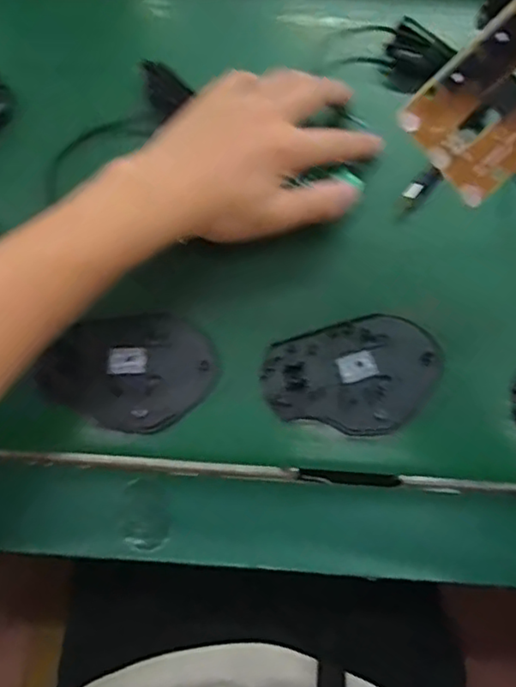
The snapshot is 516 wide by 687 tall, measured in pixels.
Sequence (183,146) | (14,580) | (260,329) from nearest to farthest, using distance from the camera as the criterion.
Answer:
(183,146) < (260,329) < (14,580)

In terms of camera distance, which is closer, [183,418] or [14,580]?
[183,418]

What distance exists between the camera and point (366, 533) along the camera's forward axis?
1.253 ft

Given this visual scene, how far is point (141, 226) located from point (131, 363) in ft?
0.31

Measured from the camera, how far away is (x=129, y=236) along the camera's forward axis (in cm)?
35.2

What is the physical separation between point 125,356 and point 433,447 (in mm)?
201

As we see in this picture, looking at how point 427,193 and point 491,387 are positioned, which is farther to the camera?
point 427,193

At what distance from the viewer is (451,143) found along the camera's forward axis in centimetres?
21.6

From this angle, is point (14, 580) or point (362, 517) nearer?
point (362, 517)

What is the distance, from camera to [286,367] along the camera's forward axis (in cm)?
39.9

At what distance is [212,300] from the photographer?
1.378 ft

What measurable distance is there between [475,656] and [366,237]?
1.01m

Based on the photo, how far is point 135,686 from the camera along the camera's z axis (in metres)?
0.48

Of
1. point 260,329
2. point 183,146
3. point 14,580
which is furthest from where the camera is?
point 14,580

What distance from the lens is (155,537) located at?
0.37 meters

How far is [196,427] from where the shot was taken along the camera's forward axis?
39.3 centimetres

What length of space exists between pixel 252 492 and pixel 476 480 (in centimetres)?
13.7

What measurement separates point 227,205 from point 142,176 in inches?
2.06

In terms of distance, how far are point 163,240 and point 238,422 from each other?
0.12 meters

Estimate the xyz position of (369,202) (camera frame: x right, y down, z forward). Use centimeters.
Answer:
(7.8, -9.9, 44.1)

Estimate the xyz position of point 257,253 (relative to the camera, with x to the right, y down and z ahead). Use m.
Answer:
(0.000, -0.061, 0.432)

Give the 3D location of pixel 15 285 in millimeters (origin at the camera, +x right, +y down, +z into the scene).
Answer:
(-125, -30, 328)

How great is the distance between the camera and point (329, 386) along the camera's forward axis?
0.40 metres
